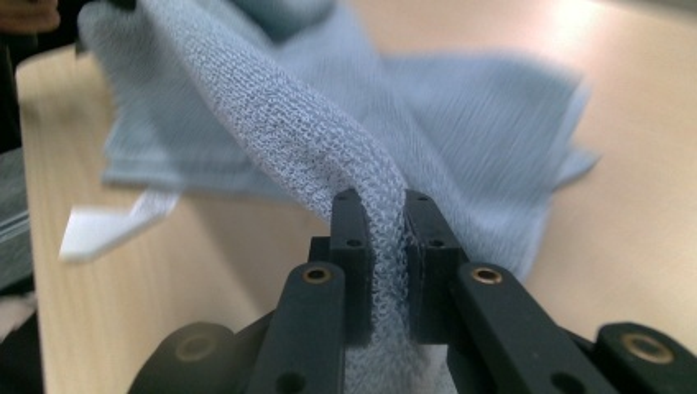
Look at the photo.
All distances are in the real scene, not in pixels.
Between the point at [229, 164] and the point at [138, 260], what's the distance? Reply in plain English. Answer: A string stretched from the point at [229, 164] to the point at [138, 260] would measure 87 mm.
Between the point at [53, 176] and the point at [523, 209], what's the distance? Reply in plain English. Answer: A string stretched from the point at [53, 176] to the point at [523, 209] would measure 355 mm.
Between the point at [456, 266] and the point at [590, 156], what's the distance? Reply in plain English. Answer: A string stretched from the point at [456, 266] to the point at [590, 156] would measure 254 mm.
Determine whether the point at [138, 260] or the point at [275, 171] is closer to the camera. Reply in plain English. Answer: Looking at the point at [138, 260] and the point at [275, 171], what sits nearer the lens is the point at [275, 171].
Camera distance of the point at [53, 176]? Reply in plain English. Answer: The depth of the point at [53, 176] is 292 mm.
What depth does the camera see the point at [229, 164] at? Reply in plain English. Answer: The distance between the lens and the point at [229, 164] is 264 mm.
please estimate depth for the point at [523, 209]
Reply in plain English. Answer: Relative to the camera, the point at [523, 209] sits at a depth of 200 mm.
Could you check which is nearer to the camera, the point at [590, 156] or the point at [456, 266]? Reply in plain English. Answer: The nearer to the camera, of the point at [590, 156] and the point at [456, 266], is the point at [456, 266].
